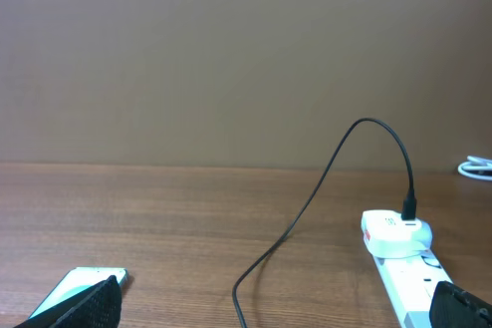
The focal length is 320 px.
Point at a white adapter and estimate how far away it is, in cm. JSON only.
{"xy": [396, 238], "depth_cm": 33.9}
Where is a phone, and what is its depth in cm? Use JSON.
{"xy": [83, 277], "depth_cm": 35.1}
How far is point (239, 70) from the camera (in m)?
0.559
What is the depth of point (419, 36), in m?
0.518
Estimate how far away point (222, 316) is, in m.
0.315
